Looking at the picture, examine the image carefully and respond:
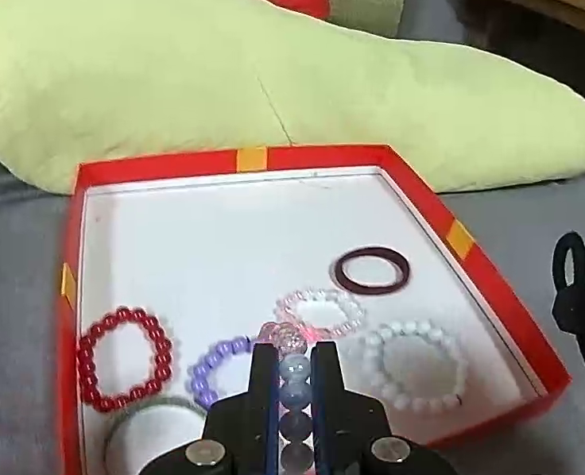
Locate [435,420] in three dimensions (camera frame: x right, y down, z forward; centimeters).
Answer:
(7.8, 9.9, 24.3)

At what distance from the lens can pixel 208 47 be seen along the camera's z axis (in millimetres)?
358

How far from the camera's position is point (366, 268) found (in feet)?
1.093

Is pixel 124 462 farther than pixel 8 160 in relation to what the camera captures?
No

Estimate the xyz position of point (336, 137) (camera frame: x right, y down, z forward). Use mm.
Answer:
(38, -87, 416)

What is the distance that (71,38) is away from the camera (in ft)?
1.033

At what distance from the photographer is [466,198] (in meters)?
0.461

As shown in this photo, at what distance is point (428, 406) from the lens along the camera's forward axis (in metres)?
0.249

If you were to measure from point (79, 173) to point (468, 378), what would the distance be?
305mm

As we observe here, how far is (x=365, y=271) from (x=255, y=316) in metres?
0.085

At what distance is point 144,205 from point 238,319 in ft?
0.437

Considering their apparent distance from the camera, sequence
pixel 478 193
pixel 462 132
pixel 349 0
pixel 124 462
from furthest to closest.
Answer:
pixel 349 0 → pixel 478 193 → pixel 462 132 → pixel 124 462

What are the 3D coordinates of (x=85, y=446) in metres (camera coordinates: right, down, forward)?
(-0.102, 0.104, 0.210)

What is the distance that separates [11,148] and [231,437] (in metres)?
0.325

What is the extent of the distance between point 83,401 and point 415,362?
187 millimetres

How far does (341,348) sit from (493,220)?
0.241 m

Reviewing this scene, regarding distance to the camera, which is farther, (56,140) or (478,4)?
(478,4)

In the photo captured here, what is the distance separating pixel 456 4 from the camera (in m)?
1.035

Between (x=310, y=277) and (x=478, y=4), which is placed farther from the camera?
(x=478, y=4)

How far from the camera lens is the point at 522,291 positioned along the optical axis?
35.2cm

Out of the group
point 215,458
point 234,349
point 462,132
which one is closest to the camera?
point 215,458

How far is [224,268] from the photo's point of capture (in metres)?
0.319

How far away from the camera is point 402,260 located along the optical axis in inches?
13.14
